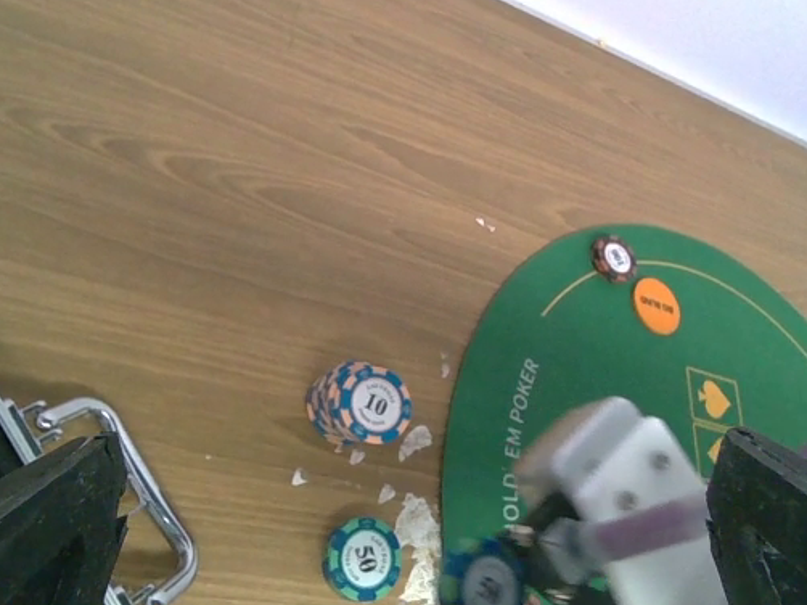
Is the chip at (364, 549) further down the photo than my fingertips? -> yes
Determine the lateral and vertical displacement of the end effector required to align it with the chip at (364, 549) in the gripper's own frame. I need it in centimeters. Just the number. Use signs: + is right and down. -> (-2.4, 21.1)
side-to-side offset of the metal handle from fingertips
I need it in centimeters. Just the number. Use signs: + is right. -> -11.0
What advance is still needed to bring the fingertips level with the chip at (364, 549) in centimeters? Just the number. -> 15.6
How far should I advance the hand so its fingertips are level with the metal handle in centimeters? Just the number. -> 11.1
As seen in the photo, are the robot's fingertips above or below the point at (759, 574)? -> above
